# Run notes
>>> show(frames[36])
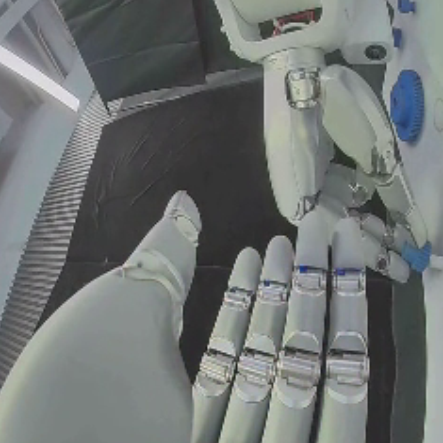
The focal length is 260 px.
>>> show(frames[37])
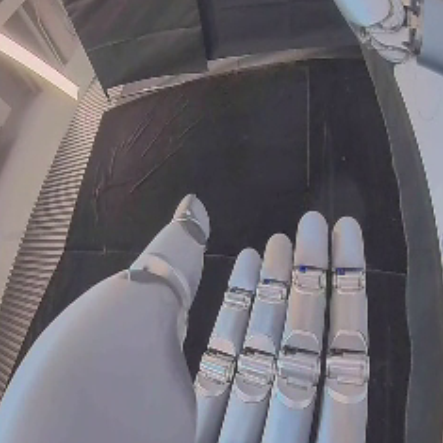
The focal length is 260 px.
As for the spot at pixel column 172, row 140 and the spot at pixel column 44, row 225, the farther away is the spot at pixel column 44, row 225.
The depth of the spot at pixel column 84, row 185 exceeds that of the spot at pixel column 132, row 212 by 0.2 m.
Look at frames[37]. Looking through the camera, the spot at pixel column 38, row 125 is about 1.9 m away.
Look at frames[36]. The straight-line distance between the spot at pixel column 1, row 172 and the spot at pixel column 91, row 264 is 1.6 m.
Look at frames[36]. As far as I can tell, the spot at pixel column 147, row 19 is 1.1 m from the camera.
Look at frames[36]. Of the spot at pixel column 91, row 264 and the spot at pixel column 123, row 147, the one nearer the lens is the spot at pixel column 91, row 264.
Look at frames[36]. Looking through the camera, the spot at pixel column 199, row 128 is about 1.1 m away.
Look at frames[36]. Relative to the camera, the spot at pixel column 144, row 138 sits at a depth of 1.2 m.
